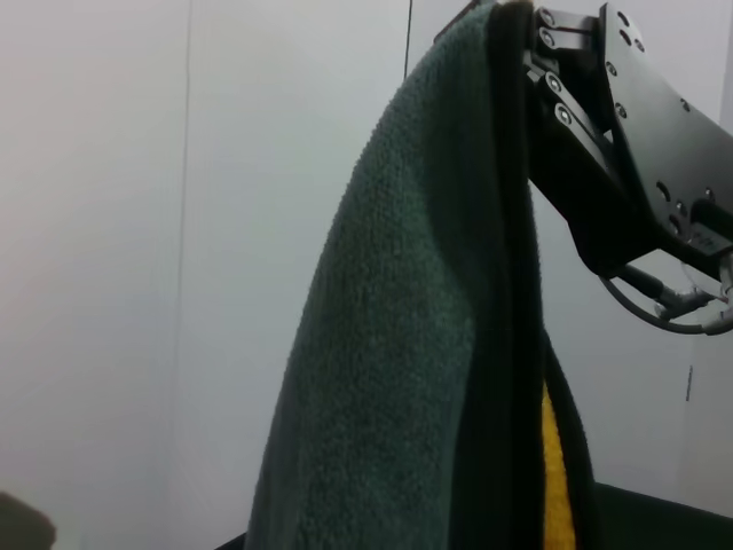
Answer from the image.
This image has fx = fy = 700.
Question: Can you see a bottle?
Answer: no

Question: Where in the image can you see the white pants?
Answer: no white pants in view

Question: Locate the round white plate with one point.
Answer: can't see any round white plate

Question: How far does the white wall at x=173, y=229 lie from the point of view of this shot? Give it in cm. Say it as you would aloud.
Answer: fifty-nine centimetres

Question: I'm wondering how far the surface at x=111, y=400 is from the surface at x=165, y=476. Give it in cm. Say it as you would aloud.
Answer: ten centimetres

